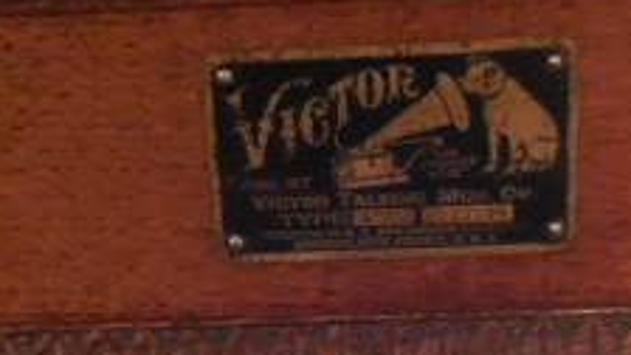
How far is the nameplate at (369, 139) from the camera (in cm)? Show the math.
Edge pixels: (212, 162), (574, 143)
Real size ≈ 9.5 cm
Size in the image = √((574 − 212)² + (162 − 143)²) = 362 px
Focal length ≈ 1300 px
Depth = focal length × real size ÷ size in the image = 1300 × 9.5 ÷ 362 = 34.1 cm
